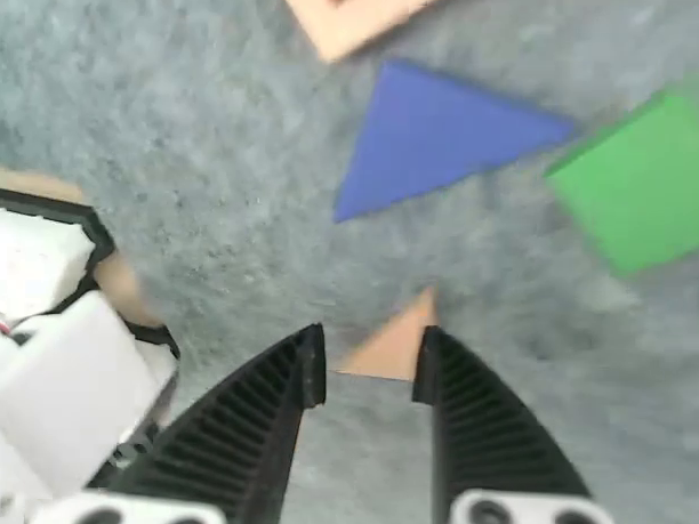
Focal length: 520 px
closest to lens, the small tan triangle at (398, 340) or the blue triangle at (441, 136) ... the blue triangle
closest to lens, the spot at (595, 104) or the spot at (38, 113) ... the spot at (595, 104)
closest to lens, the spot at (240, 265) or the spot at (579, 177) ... the spot at (579, 177)
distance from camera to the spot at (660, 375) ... 16.5 cm
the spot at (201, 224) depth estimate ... 17.1 cm
